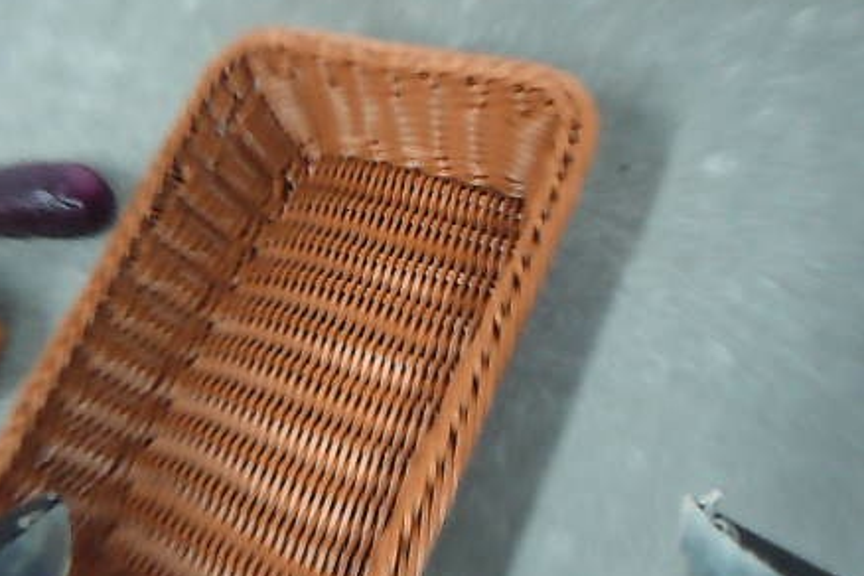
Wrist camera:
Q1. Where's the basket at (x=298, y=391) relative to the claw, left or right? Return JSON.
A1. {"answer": "left"}

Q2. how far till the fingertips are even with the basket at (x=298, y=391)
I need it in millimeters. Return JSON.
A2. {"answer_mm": 248}

